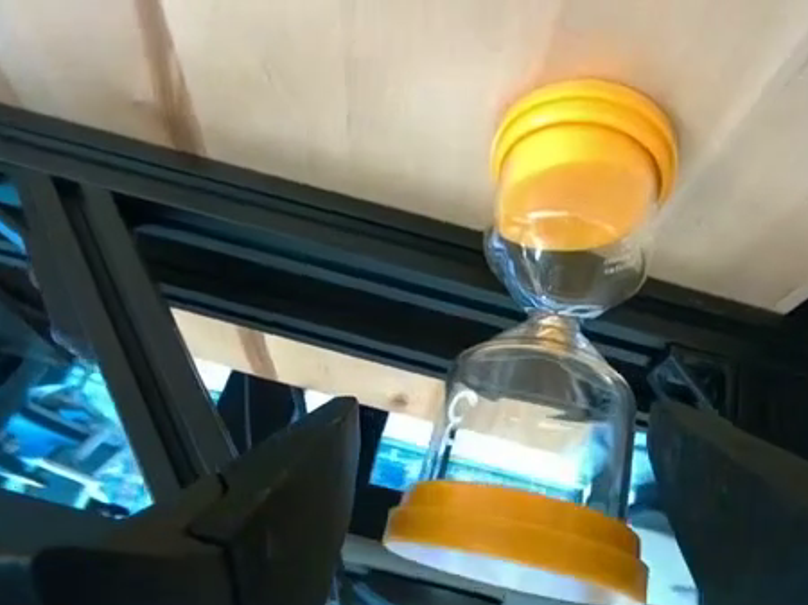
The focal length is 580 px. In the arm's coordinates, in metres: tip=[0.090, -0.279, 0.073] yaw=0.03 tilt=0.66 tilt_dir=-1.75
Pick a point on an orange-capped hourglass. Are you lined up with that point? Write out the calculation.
Orange-capped hourglass: pixel (562, 341)
Spot straight below the gripper: (519, 284)
Gap right in the image ≈ 0.008 m
Gap up in the image ≈ 0.013 m, ignoring height (the point only appears below the landing spot because of the viewpoint)
Image right, in the arm's axes = (cos(yaw), sin(yaw)) = (cos(0.03), sin(0.03)) = (1.000, 0.030)
Image up, in the arm's axes = (-sin(yaw), cos(yaw)) = (-0.030, 1.000)
Move = gap right × image right + gap up × image up = 0.008 × (1.000, 0.030) + 0.013 × (-0.030, 1.000) = (0.008, 0.013) m
Goal = tip + move = (0.090, -0.279) + (0.008, 0.013) = (0.098, -0.266) m
Distance to move = √(0.008² + 0.013²) = 0.015 m
Lined up (within 0.02 m)? 0.015 < 0.02, so yes
